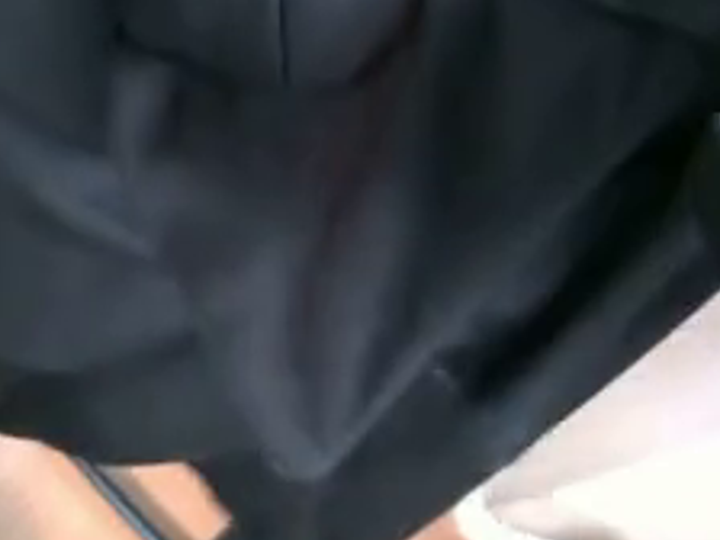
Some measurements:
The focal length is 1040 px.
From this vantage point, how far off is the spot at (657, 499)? 43in, roughly.
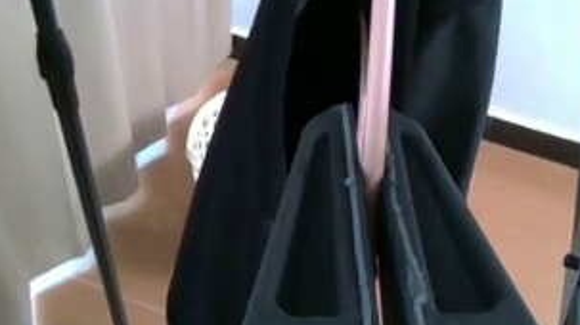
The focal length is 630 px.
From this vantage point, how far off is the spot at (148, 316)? 53in, roughly.
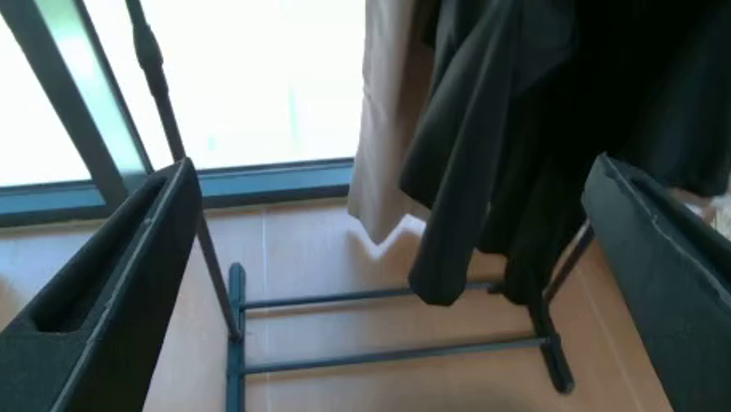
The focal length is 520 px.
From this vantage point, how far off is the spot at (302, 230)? 59in, roughly.
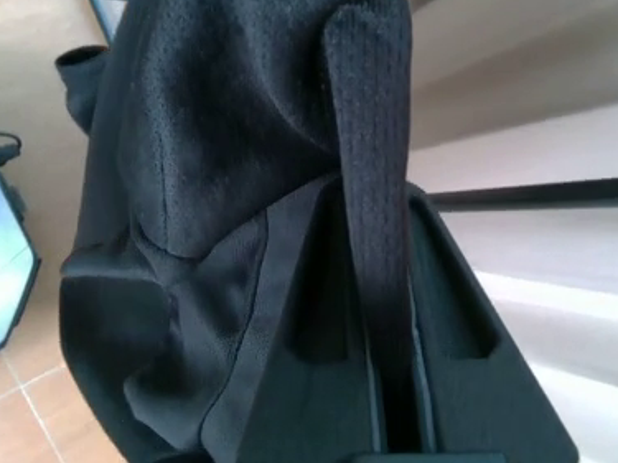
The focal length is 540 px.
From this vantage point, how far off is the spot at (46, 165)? 44in, roughly.
